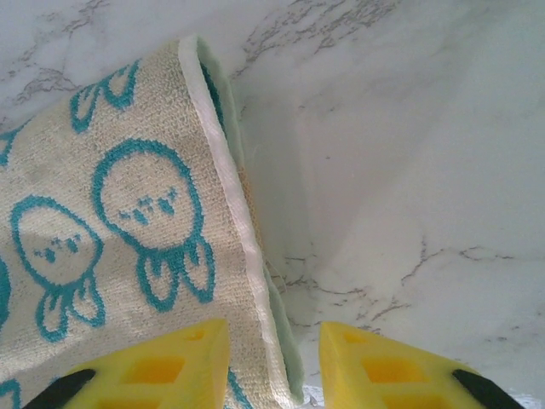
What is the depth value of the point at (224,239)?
11.8 cm.

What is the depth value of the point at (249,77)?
13.6 cm from the camera.

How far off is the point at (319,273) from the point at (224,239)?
Estimated: 4.1 cm.

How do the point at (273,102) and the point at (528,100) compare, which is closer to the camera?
The nearer one is the point at (528,100).

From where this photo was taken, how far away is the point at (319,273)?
13.2 cm from the camera.

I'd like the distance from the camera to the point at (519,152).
10.8 cm, roughly.

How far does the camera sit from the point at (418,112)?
That's 11.7 cm.

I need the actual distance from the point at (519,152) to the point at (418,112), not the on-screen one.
Looks like 3.5 cm.

